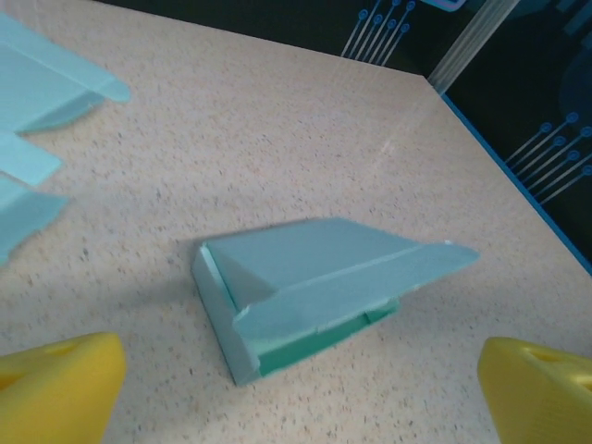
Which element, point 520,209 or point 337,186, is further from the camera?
point 520,209

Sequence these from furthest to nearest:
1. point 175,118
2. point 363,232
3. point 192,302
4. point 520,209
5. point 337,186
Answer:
point 520,209
point 337,186
point 175,118
point 363,232
point 192,302

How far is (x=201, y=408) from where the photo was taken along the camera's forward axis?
0.812 feet

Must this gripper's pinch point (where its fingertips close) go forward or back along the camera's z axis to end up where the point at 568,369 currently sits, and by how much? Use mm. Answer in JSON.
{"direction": "back", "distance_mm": 22}

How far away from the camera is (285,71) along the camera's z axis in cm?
58.7

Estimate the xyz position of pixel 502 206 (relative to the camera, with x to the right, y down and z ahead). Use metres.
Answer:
(0.350, -0.025, 0.606)

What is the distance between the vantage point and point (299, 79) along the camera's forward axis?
0.590 m

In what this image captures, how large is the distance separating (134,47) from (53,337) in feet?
1.254

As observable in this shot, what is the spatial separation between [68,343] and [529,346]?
10.7 centimetres

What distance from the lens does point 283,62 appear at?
0.604m

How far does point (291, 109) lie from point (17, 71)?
0.321 m

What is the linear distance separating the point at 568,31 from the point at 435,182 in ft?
1.295

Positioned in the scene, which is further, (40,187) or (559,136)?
(559,136)

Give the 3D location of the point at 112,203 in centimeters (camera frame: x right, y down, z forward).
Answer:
(-16.2, -1.5, 31.6)

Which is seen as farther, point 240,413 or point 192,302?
point 192,302

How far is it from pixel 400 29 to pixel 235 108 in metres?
0.444

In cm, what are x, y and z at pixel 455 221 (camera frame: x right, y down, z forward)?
(23.1, 0.0, 51.9)

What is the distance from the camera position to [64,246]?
0.277m

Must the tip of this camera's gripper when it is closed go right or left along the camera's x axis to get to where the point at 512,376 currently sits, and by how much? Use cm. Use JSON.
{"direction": "right", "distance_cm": 4.7}

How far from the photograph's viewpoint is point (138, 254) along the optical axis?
29.7 centimetres

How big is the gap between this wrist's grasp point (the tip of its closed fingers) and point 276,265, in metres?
0.152

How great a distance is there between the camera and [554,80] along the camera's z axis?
66.1cm

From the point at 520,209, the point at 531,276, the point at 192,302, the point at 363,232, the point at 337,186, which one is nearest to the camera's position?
the point at 192,302

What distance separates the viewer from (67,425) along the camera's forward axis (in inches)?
2.87

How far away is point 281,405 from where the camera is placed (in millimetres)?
270

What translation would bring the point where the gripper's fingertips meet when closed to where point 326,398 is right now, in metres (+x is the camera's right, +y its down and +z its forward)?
(0.023, 0.107, 0.194)

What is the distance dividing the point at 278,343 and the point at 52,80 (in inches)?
13.85
